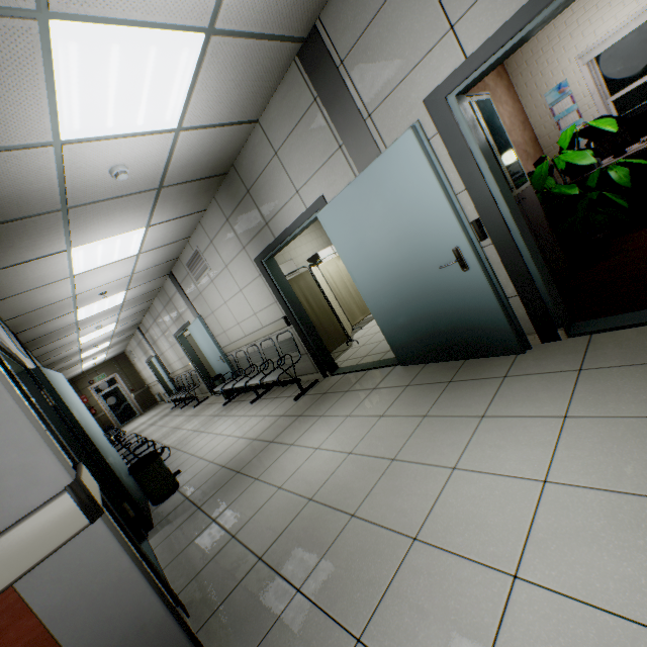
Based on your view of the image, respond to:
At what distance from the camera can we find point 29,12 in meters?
1.65

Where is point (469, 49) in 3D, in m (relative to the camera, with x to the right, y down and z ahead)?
(0.98, -1.85, 2.18)

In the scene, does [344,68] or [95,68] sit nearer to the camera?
[95,68]

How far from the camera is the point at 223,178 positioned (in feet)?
14.8

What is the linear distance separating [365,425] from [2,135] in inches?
138

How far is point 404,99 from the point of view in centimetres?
258

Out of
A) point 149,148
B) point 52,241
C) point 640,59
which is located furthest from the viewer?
point 640,59

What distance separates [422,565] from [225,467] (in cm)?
302

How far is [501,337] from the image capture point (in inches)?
108

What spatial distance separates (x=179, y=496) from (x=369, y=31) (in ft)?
16.5

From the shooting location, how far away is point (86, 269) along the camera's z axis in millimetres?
4871

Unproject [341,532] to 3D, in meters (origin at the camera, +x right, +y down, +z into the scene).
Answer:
(0.11, 1.29, 1.99)

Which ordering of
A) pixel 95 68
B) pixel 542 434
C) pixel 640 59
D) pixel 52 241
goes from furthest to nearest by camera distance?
pixel 640 59, pixel 52 241, pixel 95 68, pixel 542 434

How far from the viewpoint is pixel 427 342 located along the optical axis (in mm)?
3387

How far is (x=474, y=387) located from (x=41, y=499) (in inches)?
108

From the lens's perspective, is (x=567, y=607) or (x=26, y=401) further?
(x=26, y=401)

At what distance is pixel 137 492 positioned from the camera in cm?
388

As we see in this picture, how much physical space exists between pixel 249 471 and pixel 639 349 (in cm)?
348

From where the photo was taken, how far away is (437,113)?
246cm

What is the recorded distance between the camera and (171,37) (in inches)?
85.4

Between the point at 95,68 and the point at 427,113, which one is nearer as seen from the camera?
the point at 95,68

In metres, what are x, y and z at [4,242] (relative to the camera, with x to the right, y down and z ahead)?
(-3.18, -0.81, 3.22)

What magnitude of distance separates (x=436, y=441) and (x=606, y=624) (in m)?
1.28
